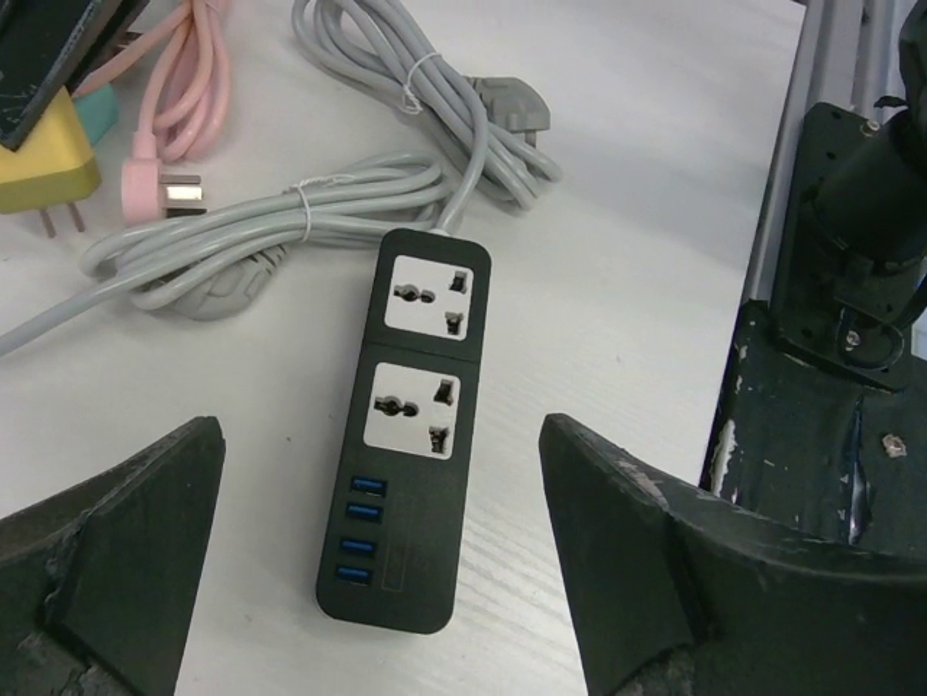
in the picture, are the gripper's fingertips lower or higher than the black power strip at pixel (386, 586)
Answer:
higher
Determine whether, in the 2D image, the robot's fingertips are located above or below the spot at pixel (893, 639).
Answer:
above
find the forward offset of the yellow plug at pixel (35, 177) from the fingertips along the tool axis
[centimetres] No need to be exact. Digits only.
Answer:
13
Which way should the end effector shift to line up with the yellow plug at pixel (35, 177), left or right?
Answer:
left
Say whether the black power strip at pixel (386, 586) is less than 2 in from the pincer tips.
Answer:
no
